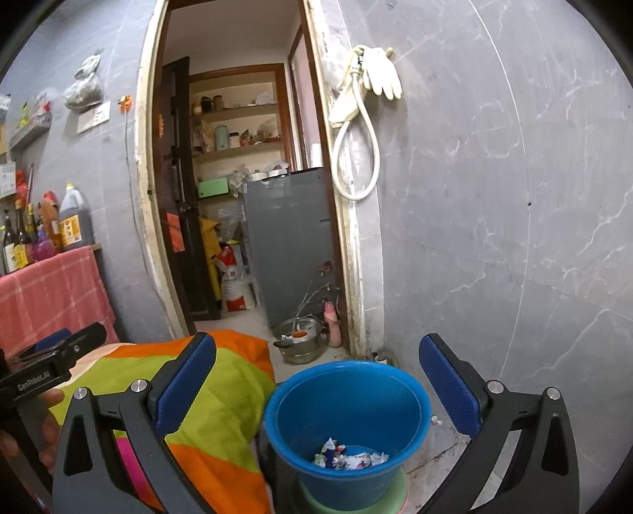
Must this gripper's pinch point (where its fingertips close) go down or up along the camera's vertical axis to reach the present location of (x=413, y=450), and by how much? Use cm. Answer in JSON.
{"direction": "down", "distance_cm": 21.4}

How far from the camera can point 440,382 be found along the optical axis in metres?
0.082

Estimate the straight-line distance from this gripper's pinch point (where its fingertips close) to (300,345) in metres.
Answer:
0.990

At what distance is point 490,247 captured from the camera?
1.419ft

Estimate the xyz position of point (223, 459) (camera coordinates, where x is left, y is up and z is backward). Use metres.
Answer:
(0.102, -0.220, -0.192)

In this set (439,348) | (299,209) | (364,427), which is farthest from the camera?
(299,209)

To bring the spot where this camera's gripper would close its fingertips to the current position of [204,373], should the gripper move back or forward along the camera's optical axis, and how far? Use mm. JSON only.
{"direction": "back", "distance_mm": 36}

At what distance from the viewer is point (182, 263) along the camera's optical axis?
149.8 cm

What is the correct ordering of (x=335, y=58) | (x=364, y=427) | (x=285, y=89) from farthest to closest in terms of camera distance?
(x=285, y=89), (x=335, y=58), (x=364, y=427)

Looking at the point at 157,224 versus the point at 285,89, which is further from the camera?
the point at 285,89

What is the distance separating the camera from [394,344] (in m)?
0.951

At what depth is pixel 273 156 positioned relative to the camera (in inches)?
79.57

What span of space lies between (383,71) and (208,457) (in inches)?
34.96

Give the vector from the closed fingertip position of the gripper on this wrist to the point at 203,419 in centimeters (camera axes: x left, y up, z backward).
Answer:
(13.6, -15.3, -10.0)

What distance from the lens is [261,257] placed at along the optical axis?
3.937ft

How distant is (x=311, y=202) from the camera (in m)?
1.219

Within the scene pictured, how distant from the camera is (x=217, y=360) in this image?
352 mm

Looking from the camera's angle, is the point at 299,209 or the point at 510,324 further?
the point at 299,209

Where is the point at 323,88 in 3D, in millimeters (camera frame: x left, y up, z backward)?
(-36, 683, -772)

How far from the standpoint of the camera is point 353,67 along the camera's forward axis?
596 mm

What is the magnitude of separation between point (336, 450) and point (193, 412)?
0.407 meters

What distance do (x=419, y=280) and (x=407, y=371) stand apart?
0.407m

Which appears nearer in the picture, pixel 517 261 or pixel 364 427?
pixel 517 261

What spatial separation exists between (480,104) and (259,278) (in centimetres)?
116.4

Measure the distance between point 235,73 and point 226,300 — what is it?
1.978 metres

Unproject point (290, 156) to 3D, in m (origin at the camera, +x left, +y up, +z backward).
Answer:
(0.200, 0.905, -1.911)

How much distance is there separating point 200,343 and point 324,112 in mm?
947
